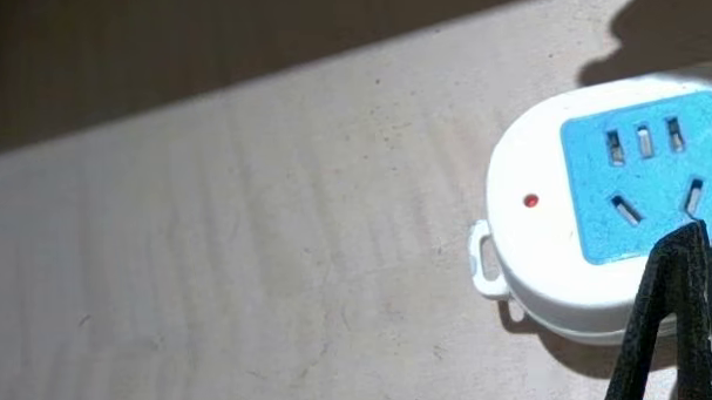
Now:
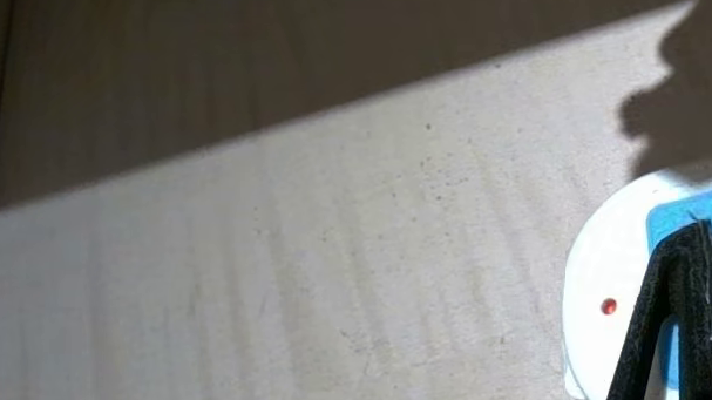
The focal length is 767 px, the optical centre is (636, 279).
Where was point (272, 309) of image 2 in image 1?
[244, 232]
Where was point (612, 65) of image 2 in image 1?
[534, 29]
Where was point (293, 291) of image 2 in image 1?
[262, 217]
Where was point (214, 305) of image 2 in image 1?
[192, 230]
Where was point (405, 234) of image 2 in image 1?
[358, 168]
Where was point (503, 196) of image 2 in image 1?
[442, 136]
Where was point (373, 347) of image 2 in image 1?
[332, 260]
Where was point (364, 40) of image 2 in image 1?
[321, 9]
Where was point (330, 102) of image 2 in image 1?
[292, 61]
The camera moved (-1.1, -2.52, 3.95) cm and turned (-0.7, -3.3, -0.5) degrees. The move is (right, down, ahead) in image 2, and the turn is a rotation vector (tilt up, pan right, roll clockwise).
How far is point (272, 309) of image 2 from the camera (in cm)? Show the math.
Same point in image 1: (244, 232)
Lens distortion: small
Without the rotation = (244, 232) rotated by (0.7, 3.3, 0.5) degrees = (298, 221)
Disparity in y = 221 - 309 = -88 px
Pixels from centre = 221 - 279 = -58 px
Depth = (focal length · move down - pixels from centre · move ahead) / disparity = (767 · (-2.52) - (-58) · 3.95) / (-88) = (-1932.84 - (-229.1)) / (-88) = -1703.74 / (-88) = 19.4 cm
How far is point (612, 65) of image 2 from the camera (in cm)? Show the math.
Same point in image 1: (534, 29)
Lens distortion: small
Without the rotation = (534, 29) rotated by (0.7, 3.3, 0.5) degrees = (581, 19)
Disparity in y = 19 - 65 = -46 px
Pixels from centre = 19 - 279 = -260 px
Depth = (focal length · move down - pixels from centre · move ahead) / disparity = (767 · (-2.52) - (-260) · 3.95) / (-46) = (-1932.84 - (-1027)) / (-46) = -905.84 / (-46) = 19.7 cm
